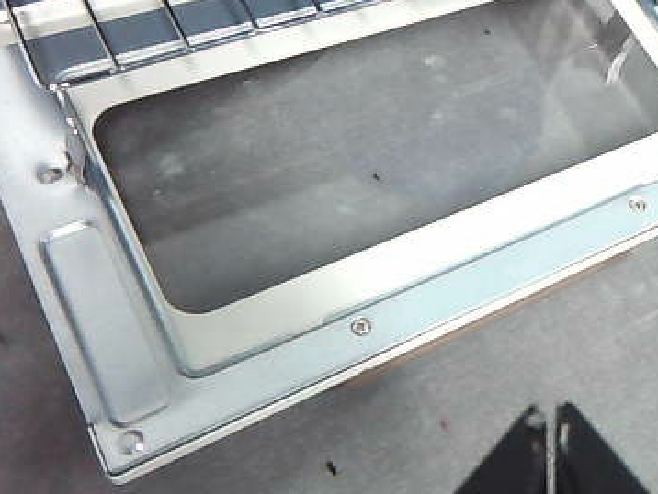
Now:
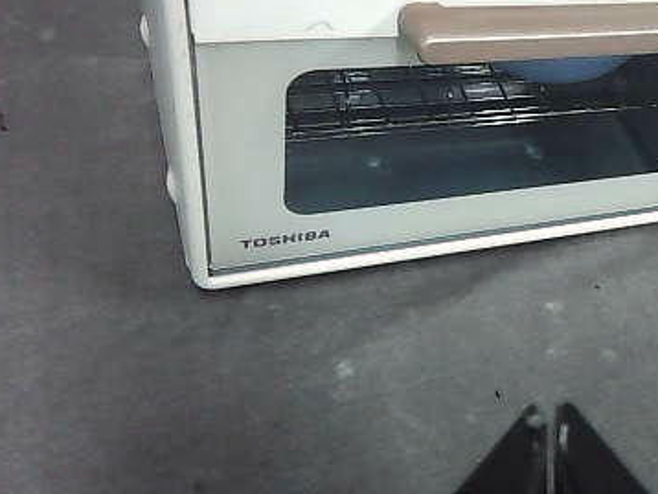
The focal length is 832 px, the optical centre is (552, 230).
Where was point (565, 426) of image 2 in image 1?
on the gripper
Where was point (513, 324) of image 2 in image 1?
[386, 88]
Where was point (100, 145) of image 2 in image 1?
out of view
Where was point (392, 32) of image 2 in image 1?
out of view
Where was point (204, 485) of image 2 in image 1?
[8, 334]
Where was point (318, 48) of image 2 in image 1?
out of view
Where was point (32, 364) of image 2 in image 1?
out of view
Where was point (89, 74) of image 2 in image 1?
out of view
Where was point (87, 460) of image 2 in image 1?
out of view
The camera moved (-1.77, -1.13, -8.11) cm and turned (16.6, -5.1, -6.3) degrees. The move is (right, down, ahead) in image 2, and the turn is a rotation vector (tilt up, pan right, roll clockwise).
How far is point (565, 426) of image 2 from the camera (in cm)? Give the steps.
Match in image 1: it moves with the camera, so can't triangulate
Depth by eye ≈ 10.9 cm
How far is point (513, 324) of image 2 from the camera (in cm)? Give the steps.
Match in image 1: (386, 88)
Lens distortion: small
Corrected for the turn = (386, 88) rotated by (-16.6, 5.1, 6.3) degrees = (466, 318)
Disparity in x = 466 - 513 = -47 px
Pixels from centre = 466 - 552 = -86 px
Depth = (focal length * move right - pixels from centre * move ahead) / disparity = (832 * (-1.77) - (-86) * (-8.11)) / (-47) = (-1472.64 - 697.46) / (-47) = -2170.1 / (-47) = 46.2 cm
